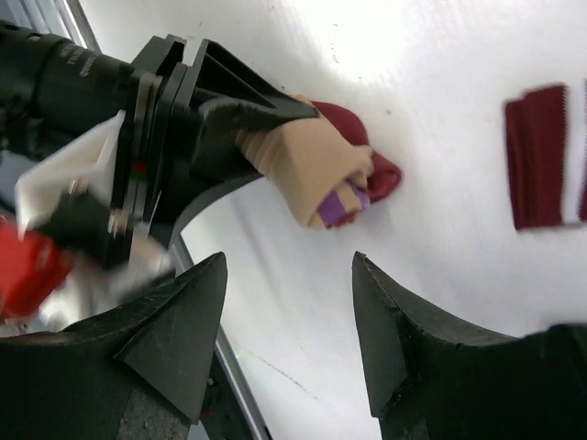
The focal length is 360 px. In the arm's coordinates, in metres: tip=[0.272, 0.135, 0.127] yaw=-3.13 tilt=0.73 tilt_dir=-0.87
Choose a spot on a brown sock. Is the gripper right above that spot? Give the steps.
Brown sock: pixel (304, 156)
Going straight down, the gripper lands at: (350, 217)
Offset right in the image ≈ -0.025 m
Offset up in the image ≈ 0.033 m
Image right, in the arm's axes = (cos(yaw), sin(yaw)) = (cos(-3.13), sin(-3.13)) = (-1.000, -0.012)
Image up, in the arm's axes = (-sin(yaw), cos(yaw)) = (0.012, -1.000)
Move = offset right · image right + offset up · image up = -0.025 · (-1.000, -0.012) + 0.033 · (0.012, -1.000) = (0.025, -0.033) m
Target = tip + move = (0.272, 0.135) + (0.025, -0.033) = (0.297, 0.102) m
Length of the move = √(0.025² + (-0.033)²) = 0.041 m
Lined up (within 0.02 m)? 0.041 ≥ 0.02, so no
